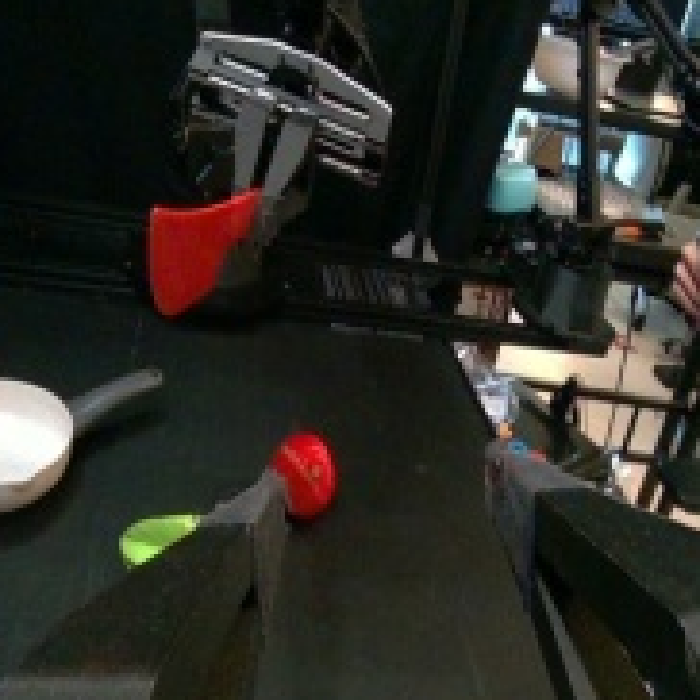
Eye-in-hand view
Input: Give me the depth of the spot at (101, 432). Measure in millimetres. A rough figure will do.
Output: 518 millimeters
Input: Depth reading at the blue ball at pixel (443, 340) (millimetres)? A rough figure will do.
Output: No blue ball in view, so I can't say.
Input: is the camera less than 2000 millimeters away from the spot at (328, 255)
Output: yes
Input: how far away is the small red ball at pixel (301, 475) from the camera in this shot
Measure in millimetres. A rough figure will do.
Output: 476 millimeters
